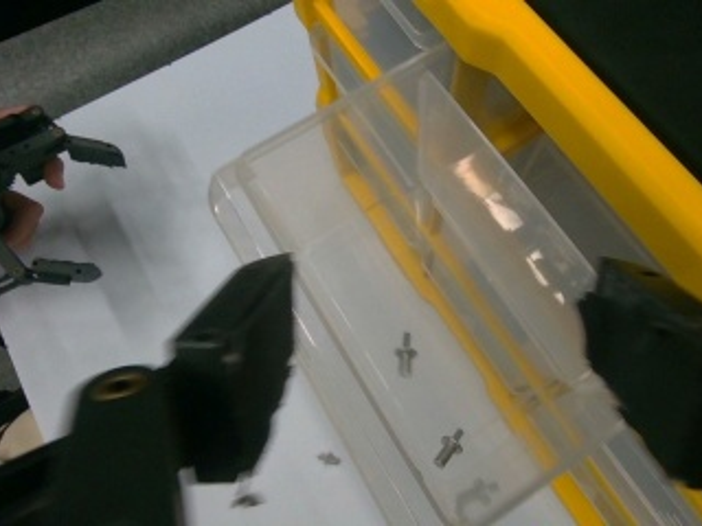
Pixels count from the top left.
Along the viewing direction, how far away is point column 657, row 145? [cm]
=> 11.0 centimetres from the camera.
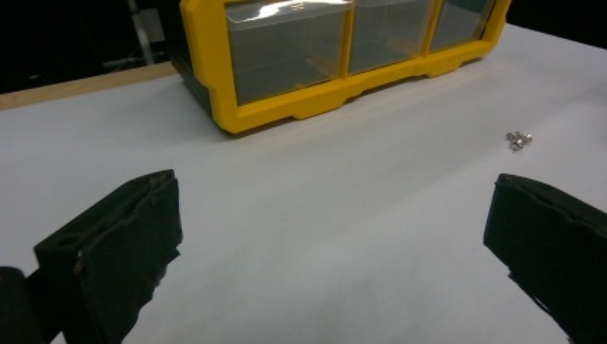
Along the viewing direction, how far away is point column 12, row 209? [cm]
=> 21.1 centimetres from the camera.
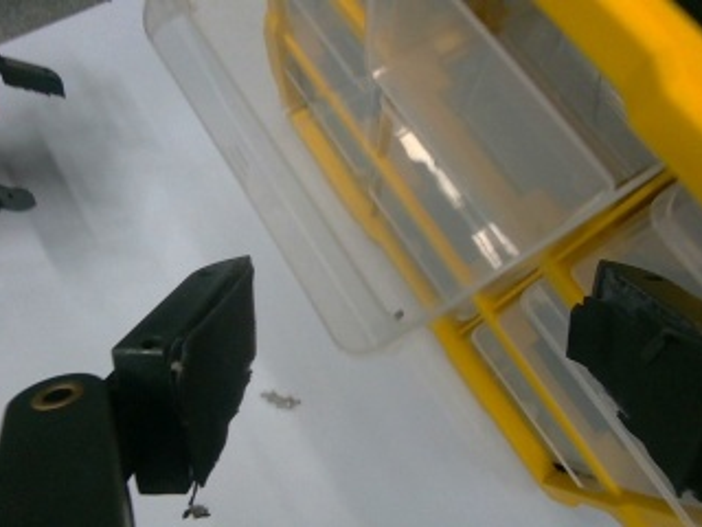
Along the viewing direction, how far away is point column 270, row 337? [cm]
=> 39.9 centimetres from the camera.
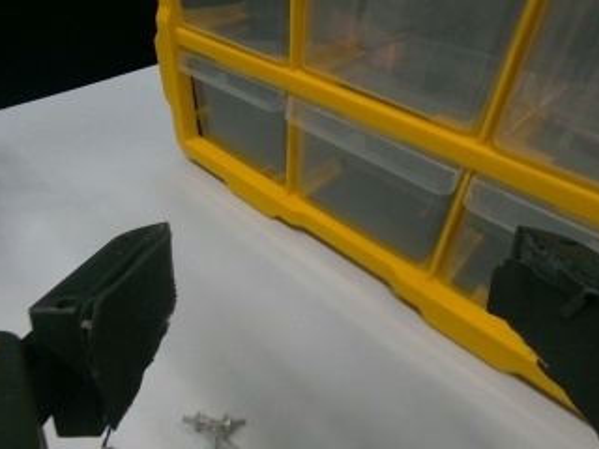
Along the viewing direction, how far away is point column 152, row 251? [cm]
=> 8.3 centimetres from the camera.
